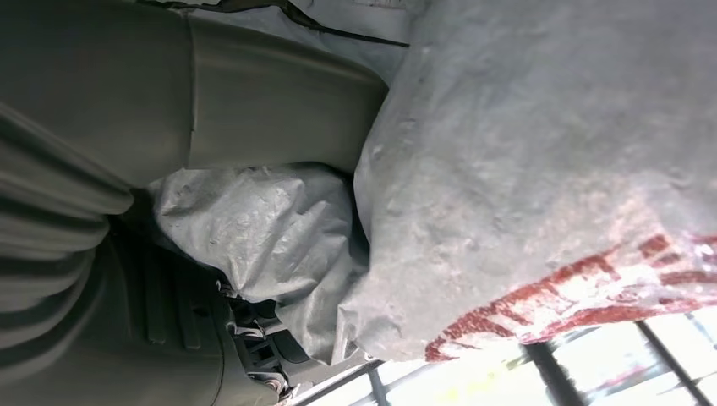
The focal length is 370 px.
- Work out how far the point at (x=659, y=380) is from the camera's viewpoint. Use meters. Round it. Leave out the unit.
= 2.05
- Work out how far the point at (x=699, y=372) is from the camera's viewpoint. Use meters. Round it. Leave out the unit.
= 1.97
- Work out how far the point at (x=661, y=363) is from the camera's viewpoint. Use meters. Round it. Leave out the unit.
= 2.07
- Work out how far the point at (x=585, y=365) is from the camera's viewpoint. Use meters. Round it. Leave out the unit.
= 2.28
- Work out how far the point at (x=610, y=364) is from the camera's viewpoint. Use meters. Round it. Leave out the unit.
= 2.20
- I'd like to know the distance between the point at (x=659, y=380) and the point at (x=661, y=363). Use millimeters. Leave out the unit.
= 94
